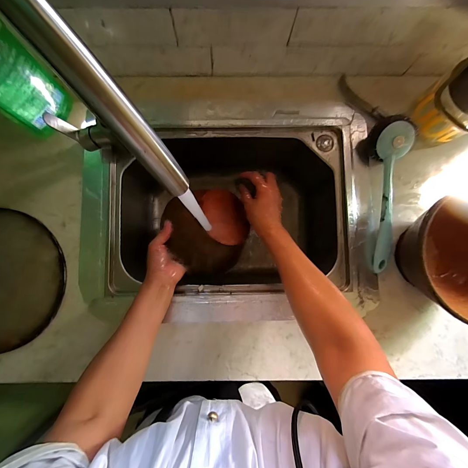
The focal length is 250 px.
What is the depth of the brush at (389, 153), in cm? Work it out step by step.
Edge pixels: (407, 120), (373, 273)
True size parallel to the image plane ≈ 28.0 cm
Size in the image = sqrt((407 - 373)^2 + (273 - 120)^2) = 157 px
Depth = focal length * true size / size in the image = 250 * 28.0 / 157 = 44.6 cm
